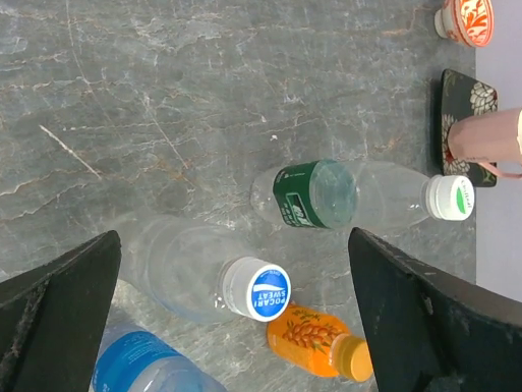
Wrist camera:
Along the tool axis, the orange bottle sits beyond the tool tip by 2.3 in.
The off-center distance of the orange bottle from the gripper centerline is 3.2 in to the right.
